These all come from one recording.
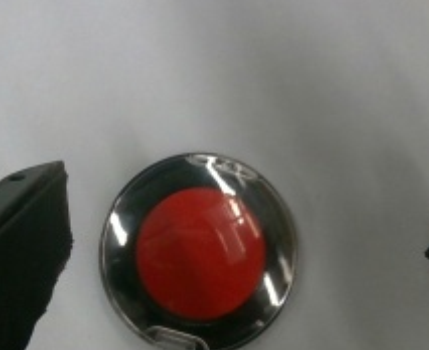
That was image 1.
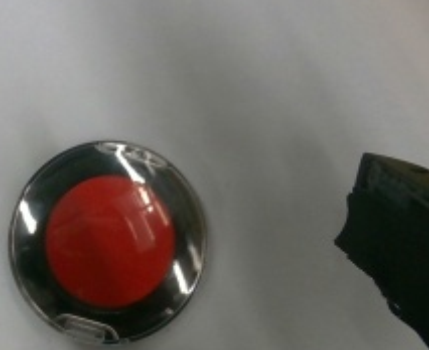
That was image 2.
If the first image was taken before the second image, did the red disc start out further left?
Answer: no
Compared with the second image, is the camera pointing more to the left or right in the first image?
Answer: left
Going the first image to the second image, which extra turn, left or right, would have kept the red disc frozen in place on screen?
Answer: left
